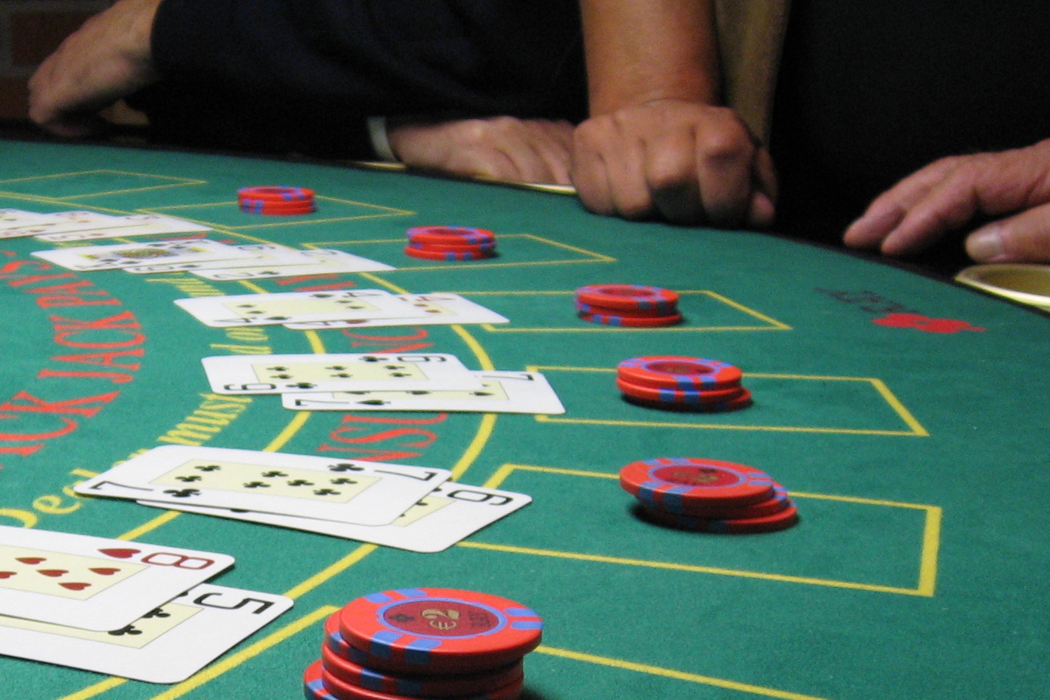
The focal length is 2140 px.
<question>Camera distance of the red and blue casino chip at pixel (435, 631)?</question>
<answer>It's about 43.0 centimeters away.</answer>
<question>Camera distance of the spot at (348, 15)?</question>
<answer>It's about 117.0 centimeters away.</answer>
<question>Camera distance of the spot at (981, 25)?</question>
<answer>It's about 109.5 centimeters away.</answer>
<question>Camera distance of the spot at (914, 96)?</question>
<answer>It's about 113.3 centimeters away.</answer>
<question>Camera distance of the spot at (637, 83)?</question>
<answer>It's about 101.1 centimeters away.</answer>
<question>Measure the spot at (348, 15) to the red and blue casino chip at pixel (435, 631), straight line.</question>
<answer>~77.4 centimeters</answer>
